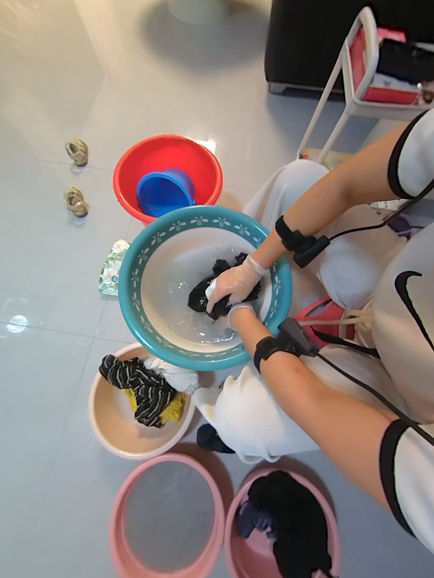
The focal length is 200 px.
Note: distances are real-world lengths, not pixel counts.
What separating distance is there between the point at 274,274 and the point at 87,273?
1733 mm

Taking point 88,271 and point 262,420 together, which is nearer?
point 262,420

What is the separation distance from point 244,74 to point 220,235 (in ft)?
4.164

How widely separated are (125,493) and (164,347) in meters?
0.516

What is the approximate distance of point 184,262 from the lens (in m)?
0.561

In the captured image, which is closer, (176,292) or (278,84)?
(176,292)

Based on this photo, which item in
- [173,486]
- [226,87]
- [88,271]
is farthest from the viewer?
[88,271]

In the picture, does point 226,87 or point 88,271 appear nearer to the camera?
point 226,87

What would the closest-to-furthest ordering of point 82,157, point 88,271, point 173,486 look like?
1. point 173,486
2. point 82,157
3. point 88,271

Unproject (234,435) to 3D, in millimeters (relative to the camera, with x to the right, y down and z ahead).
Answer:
(27, 225, 301)

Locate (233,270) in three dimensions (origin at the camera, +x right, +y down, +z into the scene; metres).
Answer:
(0.038, -0.041, 0.446)

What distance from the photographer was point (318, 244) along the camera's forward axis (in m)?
0.373

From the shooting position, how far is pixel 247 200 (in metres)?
0.998

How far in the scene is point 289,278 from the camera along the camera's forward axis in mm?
436

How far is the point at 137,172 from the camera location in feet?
2.314

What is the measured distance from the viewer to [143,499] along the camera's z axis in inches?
22.32

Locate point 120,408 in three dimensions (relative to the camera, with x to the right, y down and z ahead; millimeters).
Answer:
(-342, 424, 696)

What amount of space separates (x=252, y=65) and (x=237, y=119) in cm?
30.4

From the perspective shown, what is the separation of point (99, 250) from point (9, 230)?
550mm

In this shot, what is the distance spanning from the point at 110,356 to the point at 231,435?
20.03 inches

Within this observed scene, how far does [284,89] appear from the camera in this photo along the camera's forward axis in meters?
1.177

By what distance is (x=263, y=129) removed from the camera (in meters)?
1.425

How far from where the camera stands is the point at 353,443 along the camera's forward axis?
0.192m
